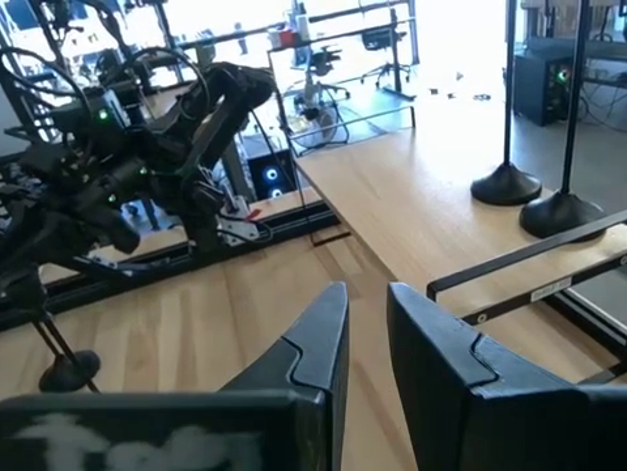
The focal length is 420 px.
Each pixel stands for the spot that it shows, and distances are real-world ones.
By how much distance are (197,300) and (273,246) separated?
156mm

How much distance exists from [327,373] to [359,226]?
36.4cm

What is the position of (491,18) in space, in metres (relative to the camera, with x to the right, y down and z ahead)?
(1.802, -2.182, 4.148)

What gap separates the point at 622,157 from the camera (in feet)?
8.07

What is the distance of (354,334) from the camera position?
502 millimetres

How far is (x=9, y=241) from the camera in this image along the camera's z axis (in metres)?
0.45

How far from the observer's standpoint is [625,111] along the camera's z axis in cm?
289.8

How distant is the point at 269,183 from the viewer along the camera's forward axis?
235.2 cm

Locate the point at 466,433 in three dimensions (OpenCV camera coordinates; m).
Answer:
(0.023, 0.029, 0.061)

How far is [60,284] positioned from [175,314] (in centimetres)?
23.5

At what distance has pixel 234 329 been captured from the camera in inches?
21.88

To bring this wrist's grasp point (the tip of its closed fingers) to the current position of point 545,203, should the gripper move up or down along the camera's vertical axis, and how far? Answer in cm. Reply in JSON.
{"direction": "up", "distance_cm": 4.5}

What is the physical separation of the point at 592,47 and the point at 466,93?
126.1 centimetres

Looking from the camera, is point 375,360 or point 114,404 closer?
point 114,404

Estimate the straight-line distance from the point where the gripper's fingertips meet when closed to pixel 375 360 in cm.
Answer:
37.5

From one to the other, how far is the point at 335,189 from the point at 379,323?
17.0cm

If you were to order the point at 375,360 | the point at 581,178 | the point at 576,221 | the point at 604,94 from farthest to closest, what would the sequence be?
the point at 604,94
the point at 581,178
the point at 375,360
the point at 576,221

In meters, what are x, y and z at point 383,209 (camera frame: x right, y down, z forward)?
(0.074, -0.027, 0.441)

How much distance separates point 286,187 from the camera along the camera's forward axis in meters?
2.39

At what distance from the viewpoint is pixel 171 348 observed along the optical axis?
0.55 meters

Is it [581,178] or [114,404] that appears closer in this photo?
[114,404]

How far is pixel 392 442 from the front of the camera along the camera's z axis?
1.228 ft

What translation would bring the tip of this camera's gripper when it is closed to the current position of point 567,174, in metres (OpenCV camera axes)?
(0.193, -0.068, 0.228)

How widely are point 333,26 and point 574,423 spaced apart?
4684 mm

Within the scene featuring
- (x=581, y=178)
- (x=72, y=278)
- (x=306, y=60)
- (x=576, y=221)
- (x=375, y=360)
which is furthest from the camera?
(x=306, y=60)

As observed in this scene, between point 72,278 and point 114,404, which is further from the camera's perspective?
point 72,278

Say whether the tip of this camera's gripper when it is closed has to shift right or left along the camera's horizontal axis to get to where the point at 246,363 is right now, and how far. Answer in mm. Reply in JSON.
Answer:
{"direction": "left", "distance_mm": 93}
